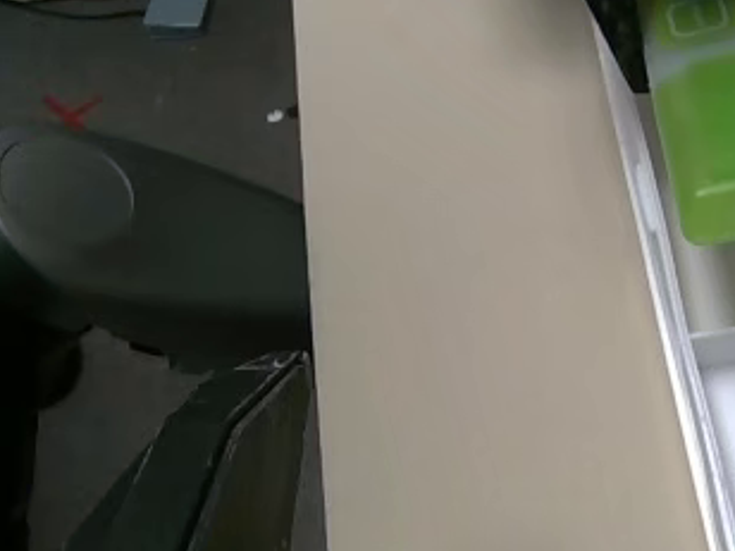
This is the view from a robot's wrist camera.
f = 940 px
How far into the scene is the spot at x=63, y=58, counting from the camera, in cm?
139.6
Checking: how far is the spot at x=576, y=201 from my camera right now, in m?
0.230
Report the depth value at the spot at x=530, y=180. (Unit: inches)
9.3
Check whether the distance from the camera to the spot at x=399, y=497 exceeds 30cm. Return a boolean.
False
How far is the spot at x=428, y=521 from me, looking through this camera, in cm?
19.8
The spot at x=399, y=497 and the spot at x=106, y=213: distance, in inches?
10.2
